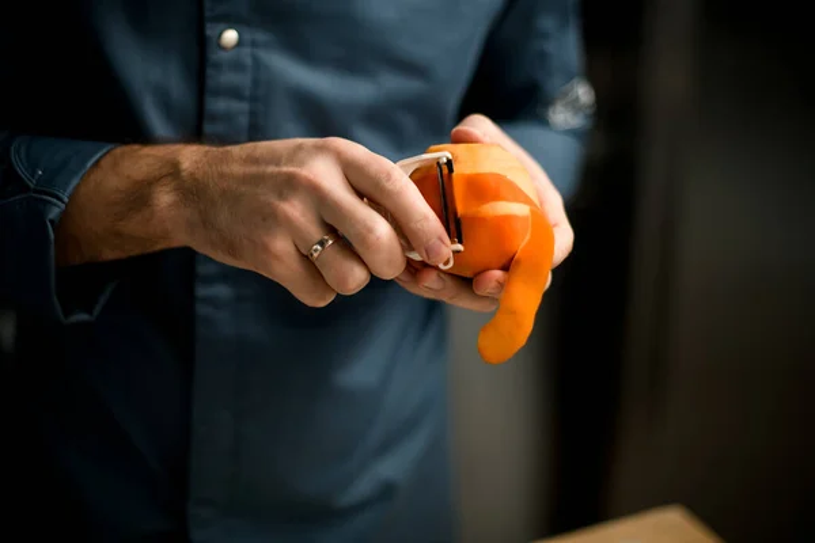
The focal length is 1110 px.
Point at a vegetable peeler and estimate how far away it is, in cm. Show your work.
Pixel: (444, 198)
Opposite edges: (429, 154), (451, 266)
Size in pixels = √((451 - 429)² + (266 - 154)²) = 114 px
True size ≈ 6.8 cm
Distance = focal length × true size / size in pixels = 1110 × 6.8 / 114 = 66.2 cm
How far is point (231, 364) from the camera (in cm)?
80.2
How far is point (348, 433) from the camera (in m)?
0.853
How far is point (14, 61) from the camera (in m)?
0.748
